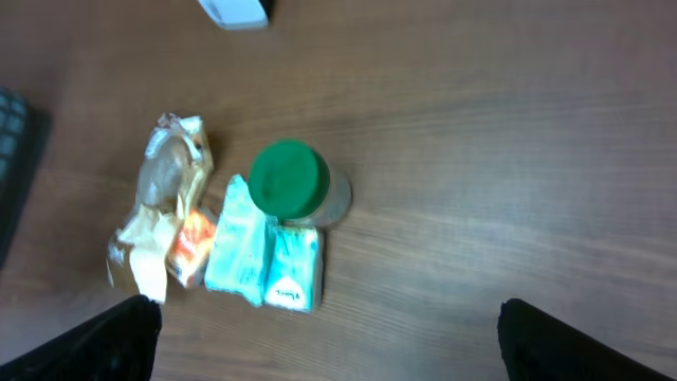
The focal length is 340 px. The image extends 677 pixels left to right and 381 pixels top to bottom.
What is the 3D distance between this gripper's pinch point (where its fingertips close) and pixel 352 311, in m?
0.237

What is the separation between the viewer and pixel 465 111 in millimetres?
322

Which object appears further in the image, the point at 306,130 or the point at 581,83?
the point at 306,130

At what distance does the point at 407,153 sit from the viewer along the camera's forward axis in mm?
334

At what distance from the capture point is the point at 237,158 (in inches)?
16.19

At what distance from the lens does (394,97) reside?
35.4 cm

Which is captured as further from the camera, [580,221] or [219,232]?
[219,232]

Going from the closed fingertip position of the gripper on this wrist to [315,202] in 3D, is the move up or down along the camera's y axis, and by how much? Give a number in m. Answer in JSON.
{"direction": "up", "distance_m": 0.024}

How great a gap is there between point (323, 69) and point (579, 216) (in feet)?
0.954

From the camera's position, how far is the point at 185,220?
394 mm

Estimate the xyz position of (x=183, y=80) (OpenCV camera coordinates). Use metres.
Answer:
(-0.214, -0.152, 0.481)

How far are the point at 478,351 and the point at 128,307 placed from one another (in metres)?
0.273

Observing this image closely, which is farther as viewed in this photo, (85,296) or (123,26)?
(123,26)

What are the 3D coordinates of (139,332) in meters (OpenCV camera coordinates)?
(-0.049, 0.036, 0.085)

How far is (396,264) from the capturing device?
0.313 meters

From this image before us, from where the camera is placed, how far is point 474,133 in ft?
1.033

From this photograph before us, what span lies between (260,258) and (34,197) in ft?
1.539

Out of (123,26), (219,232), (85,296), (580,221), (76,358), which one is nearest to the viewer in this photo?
(76,358)

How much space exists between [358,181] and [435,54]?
0.152 meters

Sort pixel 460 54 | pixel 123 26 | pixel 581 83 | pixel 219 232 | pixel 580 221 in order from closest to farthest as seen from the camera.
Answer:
pixel 580 221
pixel 581 83
pixel 460 54
pixel 219 232
pixel 123 26

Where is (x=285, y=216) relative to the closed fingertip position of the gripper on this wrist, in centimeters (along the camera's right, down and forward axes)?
(-4.0, -1.3, 18.0)

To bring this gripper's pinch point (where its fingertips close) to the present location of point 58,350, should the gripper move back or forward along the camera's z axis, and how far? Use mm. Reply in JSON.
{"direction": "back", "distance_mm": 33}

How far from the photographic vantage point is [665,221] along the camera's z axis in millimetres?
249

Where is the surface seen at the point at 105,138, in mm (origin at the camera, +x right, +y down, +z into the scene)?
(-350, -77, 517)

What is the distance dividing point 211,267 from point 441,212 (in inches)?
9.22

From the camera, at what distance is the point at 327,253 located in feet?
1.117

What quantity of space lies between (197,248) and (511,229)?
1.009ft
